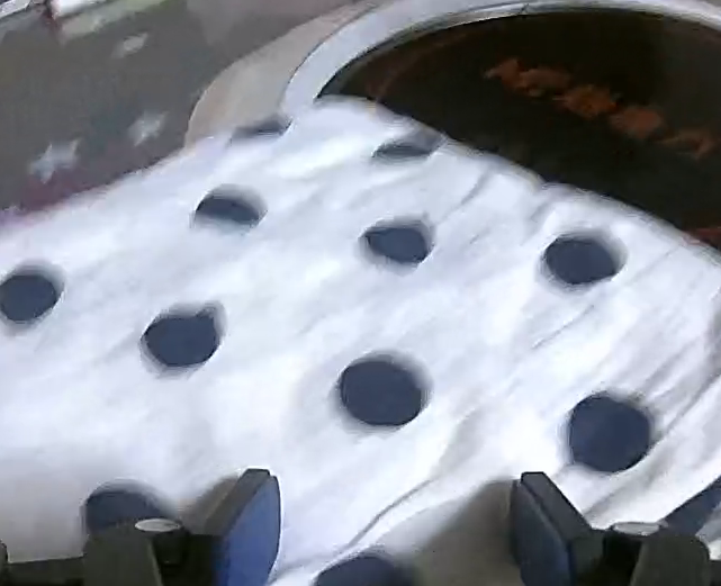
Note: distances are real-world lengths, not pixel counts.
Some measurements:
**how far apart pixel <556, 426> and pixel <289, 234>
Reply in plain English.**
A string stretched from pixel <556, 426> to pixel <289, 234> would measure 9.5 centimetres.

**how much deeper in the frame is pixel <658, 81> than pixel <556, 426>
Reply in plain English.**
Subtracting the depth of pixel <556, 426> from that of pixel <658, 81> gives 17.6 centimetres.

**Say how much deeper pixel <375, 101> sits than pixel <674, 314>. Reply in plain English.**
Behind pixel <674, 314>, at a greater camera distance, sits pixel <375, 101>, by 16.8 centimetres.

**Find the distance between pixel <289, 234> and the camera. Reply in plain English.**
Along the camera's viewing axis, pixel <289, 234> is 23.1 centimetres out.

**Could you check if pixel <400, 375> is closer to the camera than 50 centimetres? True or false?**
True.

